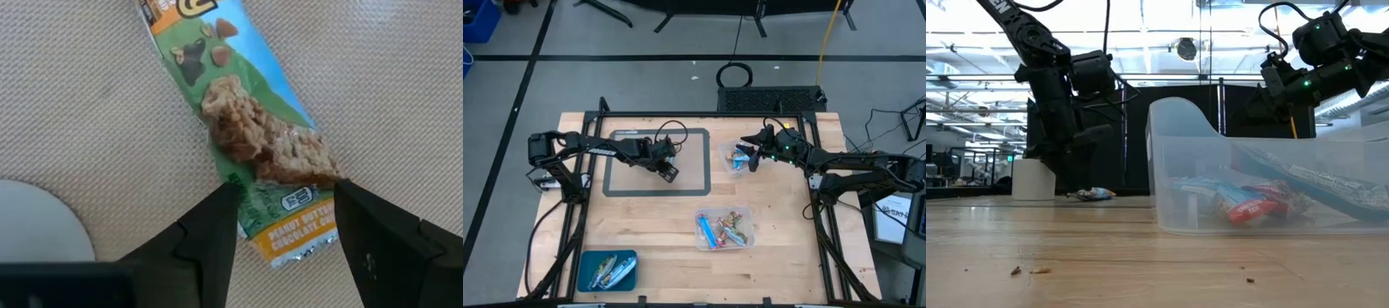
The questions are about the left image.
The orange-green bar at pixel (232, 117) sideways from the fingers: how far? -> 1.7 cm left.
